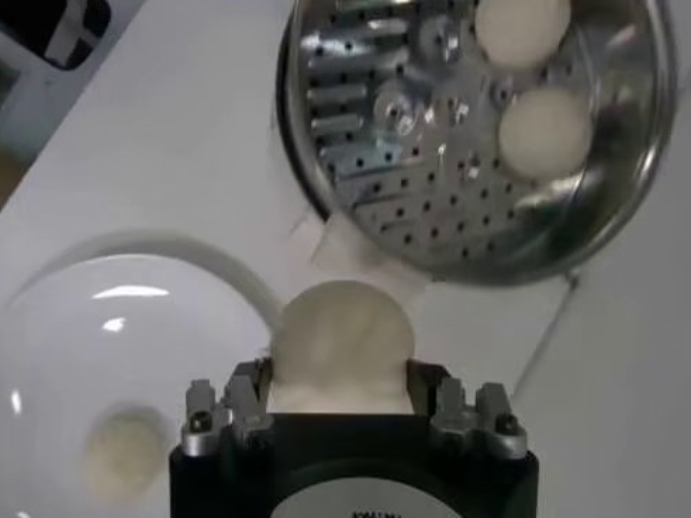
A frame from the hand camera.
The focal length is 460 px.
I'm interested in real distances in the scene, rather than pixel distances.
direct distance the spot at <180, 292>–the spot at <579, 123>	15.6 inches
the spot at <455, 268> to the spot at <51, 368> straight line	15.9 inches
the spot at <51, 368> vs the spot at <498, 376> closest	the spot at <51, 368>
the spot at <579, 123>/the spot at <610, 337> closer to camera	the spot at <579, 123>
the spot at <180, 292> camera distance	18.4 inches
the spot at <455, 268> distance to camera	14.0 inches
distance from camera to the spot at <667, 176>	22.9 inches
